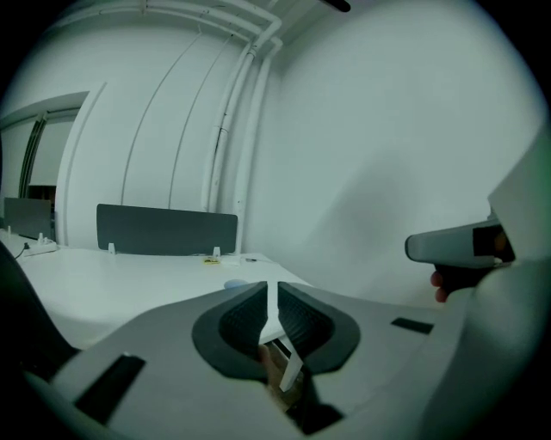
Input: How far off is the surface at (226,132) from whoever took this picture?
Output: Roughly 73.9 cm from the viewpoint.
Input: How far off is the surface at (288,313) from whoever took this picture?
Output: Roughly 9.1 cm from the viewpoint.
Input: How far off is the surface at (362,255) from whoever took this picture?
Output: Roughly 45.2 cm from the viewpoint.
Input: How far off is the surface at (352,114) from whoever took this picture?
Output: Roughly 49.3 cm from the viewpoint.
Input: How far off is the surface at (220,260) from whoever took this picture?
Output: Roughly 64.1 cm from the viewpoint.
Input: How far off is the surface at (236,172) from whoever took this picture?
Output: Roughly 86.1 cm from the viewpoint.
